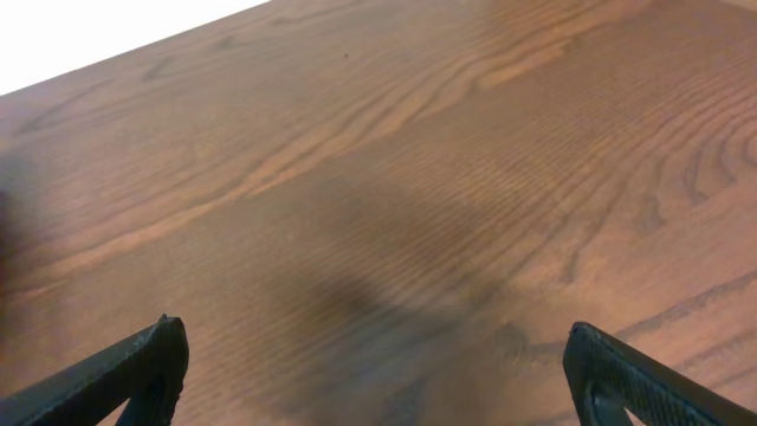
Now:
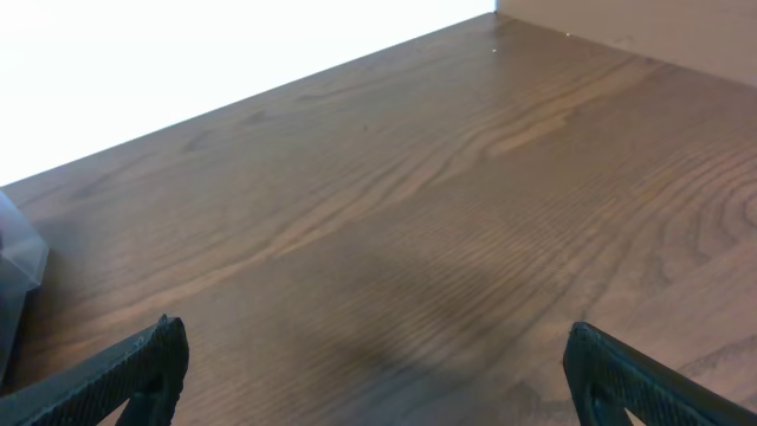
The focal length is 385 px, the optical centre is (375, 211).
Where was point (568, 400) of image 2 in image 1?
[555, 342]
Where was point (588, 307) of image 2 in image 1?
[580, 247]
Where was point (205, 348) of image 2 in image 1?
[174, 293]
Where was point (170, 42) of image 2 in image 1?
out of view
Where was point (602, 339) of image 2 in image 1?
on the gripper
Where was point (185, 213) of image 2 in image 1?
[147, 149]
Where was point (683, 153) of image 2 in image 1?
[686, 86]
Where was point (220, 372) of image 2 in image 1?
[192, 317]
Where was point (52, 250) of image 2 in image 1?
[1, 191]
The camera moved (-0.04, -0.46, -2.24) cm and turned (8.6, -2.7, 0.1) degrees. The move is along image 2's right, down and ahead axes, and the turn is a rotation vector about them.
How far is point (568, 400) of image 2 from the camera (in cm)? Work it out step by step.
In image 1: (555, 342)
Lens distortion: small
With the camera's turn undone = (555, 342) rotated by (-8.6, 2.7, -0.1) degrees = (591, 414)
Shift in x = 591 − 568 = 23 px
Pixels from centre = 591 − 375 = 216 px
Depth = (focal length × move right − pixels from centre × move ahead) / shift = (385 × (-0.04) − 216 × (-2.24)) / 23 = (-15.4 − (-483.84)) / 23 = 468.44 / 23 = 20.4 cm
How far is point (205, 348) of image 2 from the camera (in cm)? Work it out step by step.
In image 1: (174, 293)
Lens distortion: small
With the camera's turn undone = (174, 293) rotated by (-8.6, 2.7, -0.1) degrees = (189, 353)
Shift in x = 189 − 205 = -16 px
Pixels from centre = 189 − 375 = -186 px
Depth = (focal length × move right − pixels from centre × move ahead) / shift = (385 × (-0.04) − (-186) × (-2.24)) / (-16) = (-15.4 − 416.64) / (-16) = -432.04 / (-16) = 27.0 cm
